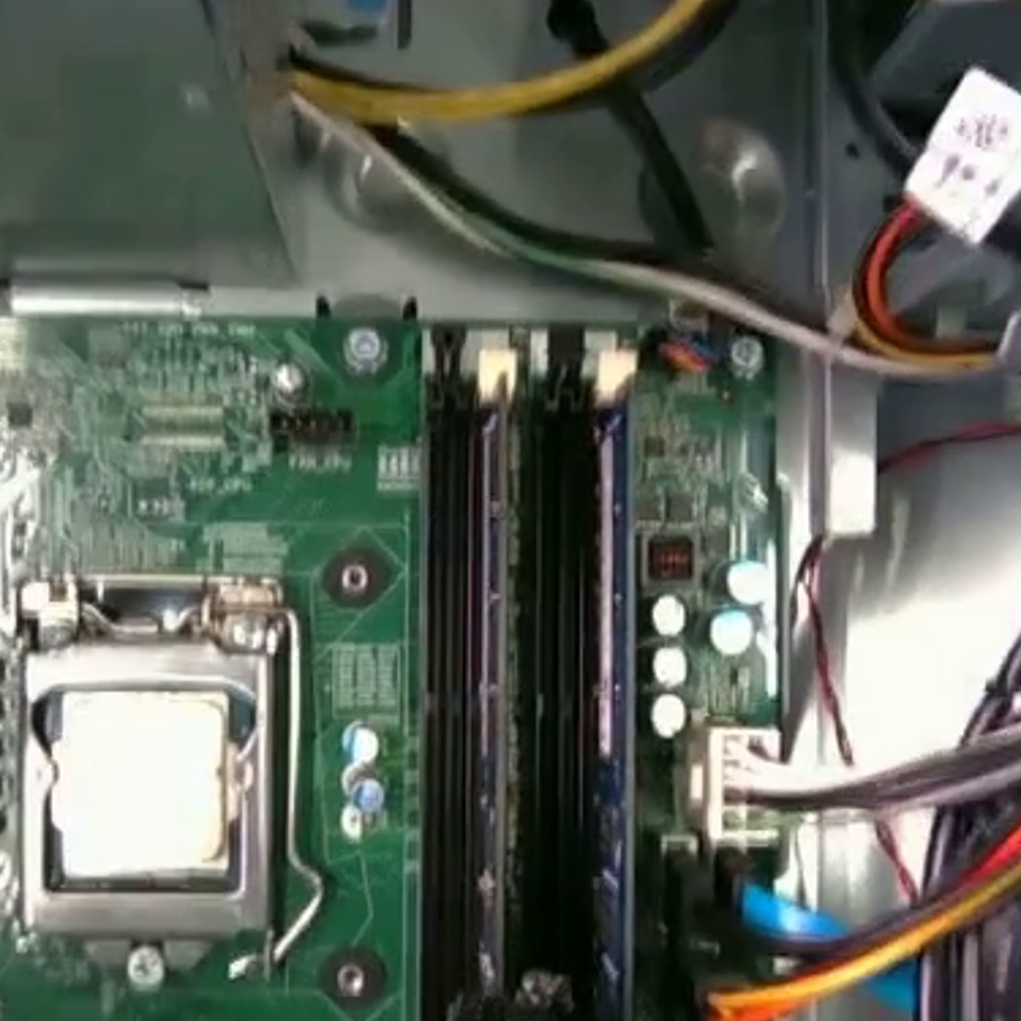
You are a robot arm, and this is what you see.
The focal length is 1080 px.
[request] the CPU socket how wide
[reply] ~4.7 centimeters
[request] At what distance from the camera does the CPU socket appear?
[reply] ~19.7 centimeters
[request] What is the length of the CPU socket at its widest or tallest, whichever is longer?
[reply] ~6.6 centimeters
